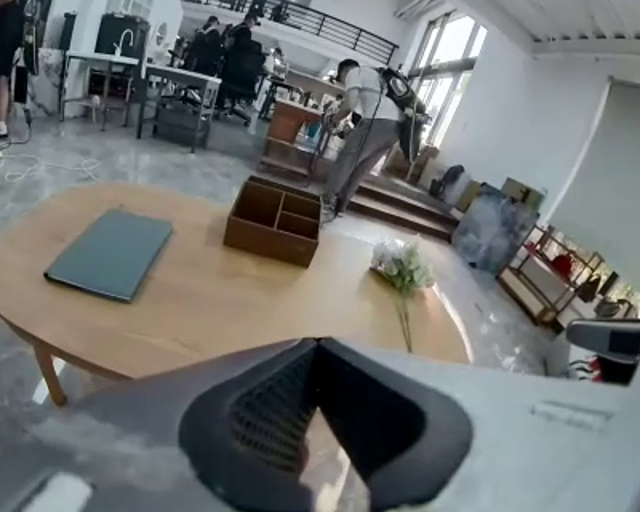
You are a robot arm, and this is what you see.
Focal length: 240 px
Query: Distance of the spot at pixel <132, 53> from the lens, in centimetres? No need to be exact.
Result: 172 centimetres
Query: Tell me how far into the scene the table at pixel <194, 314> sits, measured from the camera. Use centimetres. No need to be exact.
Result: 33 centimetres
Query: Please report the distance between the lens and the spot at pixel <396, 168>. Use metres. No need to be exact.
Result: 3.79 metres
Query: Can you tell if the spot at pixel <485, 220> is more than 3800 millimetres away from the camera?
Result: no
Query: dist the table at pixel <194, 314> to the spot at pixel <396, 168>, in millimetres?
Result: 4057 millimetres
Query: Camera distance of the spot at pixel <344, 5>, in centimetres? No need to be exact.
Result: 408 centimetres
